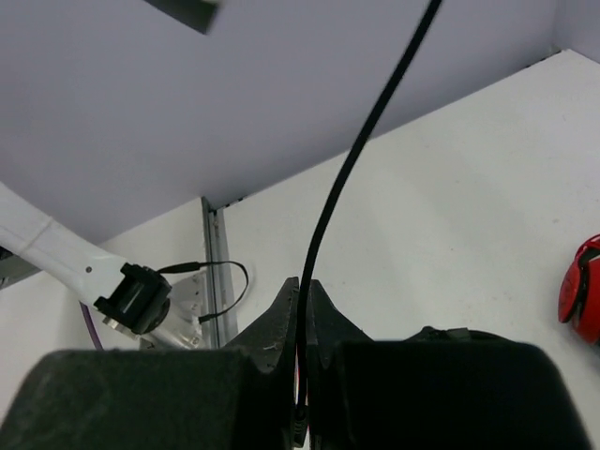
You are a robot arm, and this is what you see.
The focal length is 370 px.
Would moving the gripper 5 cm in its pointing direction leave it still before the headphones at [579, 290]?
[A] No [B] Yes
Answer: [B] Yes
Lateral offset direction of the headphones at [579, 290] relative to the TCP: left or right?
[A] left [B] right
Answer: [B] right
